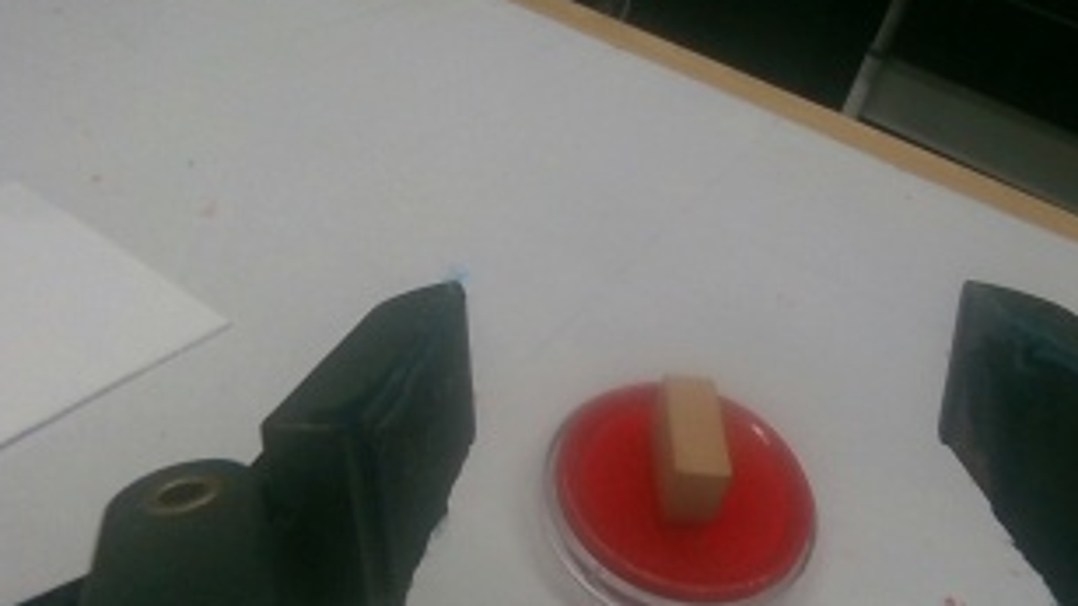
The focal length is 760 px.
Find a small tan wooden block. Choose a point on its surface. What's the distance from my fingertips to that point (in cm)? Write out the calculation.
Where the fingertips would meet: pixel (709, 355), depth ≈ 11.2 cm
Small tan wooden block: pixel (691, 446), depth ≈ 20.0 cm
Ahead = object depth − fingertip depth = 20.0 − 11.2 = 8.8 cm
Right of the fingertips ≈ 0.2 cm
Down from the fingertips ≈ 2.9 cm
Total distance = √(ahead² + right² + down²) = √(8.8² + 0.2² + 2.9²) = 9.3 cm
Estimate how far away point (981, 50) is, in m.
1.56
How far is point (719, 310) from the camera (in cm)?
31.1
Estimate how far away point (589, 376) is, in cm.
26.4
